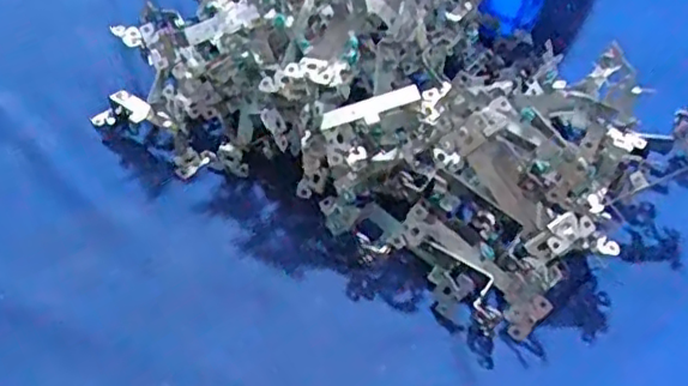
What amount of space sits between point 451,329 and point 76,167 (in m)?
0.294

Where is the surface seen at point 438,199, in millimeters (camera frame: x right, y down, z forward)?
(65, 5, 475)

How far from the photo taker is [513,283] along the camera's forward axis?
1.447ft

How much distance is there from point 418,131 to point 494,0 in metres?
0.227

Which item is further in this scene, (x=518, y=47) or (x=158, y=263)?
(x=518, y=47)

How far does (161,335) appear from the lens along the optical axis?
42.3 cm

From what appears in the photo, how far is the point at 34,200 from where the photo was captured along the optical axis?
0.484 metres

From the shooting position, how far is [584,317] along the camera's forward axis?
45.2 cm

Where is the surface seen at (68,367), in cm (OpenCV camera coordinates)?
(-16.0, 10.1, 40.2)

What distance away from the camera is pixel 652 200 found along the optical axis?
520 mm

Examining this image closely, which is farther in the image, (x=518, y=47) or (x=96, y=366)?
(x=518, y=47)

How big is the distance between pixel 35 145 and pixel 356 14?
0.260 metres

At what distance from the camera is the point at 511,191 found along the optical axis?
0.476 m

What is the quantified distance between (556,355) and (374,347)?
11.4cm

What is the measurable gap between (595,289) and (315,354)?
0.624 feet

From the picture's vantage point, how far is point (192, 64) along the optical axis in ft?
1.712

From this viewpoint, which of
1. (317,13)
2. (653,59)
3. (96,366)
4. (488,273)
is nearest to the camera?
(96,366)

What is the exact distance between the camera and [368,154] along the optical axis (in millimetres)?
474

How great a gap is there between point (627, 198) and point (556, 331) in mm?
135

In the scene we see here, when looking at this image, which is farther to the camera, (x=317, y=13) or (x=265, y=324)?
(x=317, y=13)

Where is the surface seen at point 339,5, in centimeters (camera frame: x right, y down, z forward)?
(-0.3, -13.3, 49.1)

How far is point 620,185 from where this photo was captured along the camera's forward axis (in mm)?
513

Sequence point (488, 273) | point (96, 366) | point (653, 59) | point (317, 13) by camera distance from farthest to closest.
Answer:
point (653, 59) > point (317, 13) > point (488, 273) > point (96, 366)
